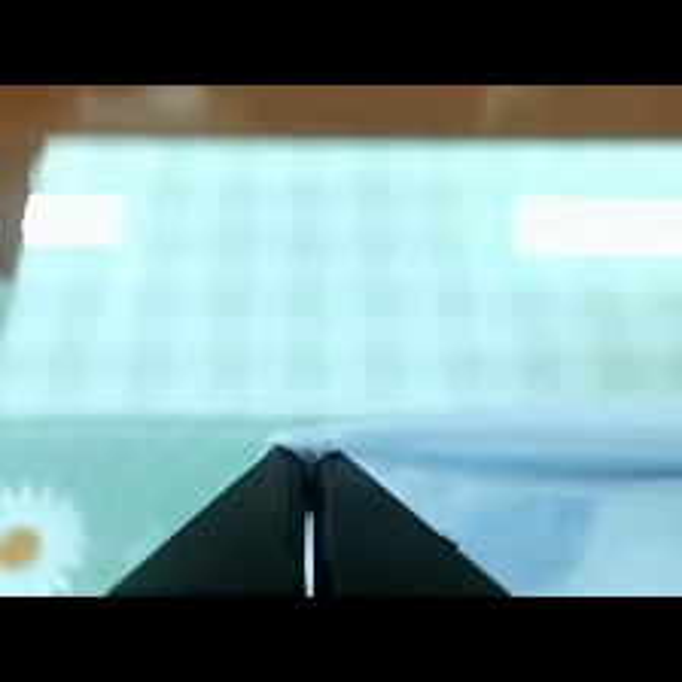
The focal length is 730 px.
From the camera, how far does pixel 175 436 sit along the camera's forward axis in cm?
69.1

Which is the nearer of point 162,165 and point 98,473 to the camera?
point 98,473

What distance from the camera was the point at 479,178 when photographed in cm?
84.8

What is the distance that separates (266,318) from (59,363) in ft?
0.690

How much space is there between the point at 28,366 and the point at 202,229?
23.3 cm

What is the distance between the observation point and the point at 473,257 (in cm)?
79.4

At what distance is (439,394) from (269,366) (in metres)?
0.170

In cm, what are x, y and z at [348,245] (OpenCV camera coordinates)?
(3.4, -11.8, 80.0)

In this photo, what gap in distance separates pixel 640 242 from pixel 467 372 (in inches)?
10.36

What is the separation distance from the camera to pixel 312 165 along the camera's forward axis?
2.786 feet

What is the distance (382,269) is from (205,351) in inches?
8.20

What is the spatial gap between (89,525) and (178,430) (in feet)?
0.376

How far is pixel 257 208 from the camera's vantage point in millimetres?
822

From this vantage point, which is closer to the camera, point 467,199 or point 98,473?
point 98,473

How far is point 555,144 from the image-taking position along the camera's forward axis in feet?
2.850

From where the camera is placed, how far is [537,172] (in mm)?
851

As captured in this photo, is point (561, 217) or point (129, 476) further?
point (561, 217)

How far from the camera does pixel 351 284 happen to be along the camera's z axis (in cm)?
77.5

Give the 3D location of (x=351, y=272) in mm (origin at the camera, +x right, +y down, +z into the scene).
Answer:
(36, -86, 783)

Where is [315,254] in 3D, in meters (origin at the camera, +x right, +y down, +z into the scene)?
(-0.003, -0.107, 0.794)

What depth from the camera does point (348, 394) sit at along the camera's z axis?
0.714 m
